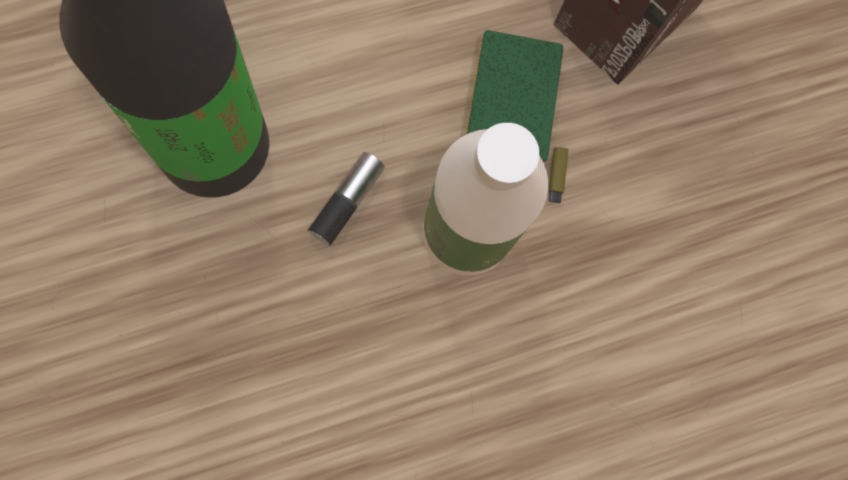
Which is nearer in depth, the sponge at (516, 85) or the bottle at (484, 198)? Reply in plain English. The sponge at (516, 85) and the bottle at (484, 198) differ in depth, and the closer of them is the bottle.
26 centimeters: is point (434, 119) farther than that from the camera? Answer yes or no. yes
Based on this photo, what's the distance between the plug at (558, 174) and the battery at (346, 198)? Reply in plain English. The real-world distance between the plug at (558, 174) and the battery at (346, 198) is approximately 14.6 centimeters.
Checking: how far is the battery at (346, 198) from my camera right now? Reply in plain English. The camera depth at the battery at (346, 198) is 56.0 centimeters.
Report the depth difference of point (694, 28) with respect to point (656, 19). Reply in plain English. Seen from the camera, point (694, 28) lies further off than point (656, 19) by about 10.6 centimeters.
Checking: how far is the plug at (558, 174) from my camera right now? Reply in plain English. Looking through the camera, the plug at (558, 174) is about 58.4 centimeters away.
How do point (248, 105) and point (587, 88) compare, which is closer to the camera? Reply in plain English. Of the two, point (248, 105) and point (587, 88), the one nearest the camera is point (248, 105).
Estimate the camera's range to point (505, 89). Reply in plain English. Relative to the camera, point (505, 89) sits at a depth of 57.6 centimeters.
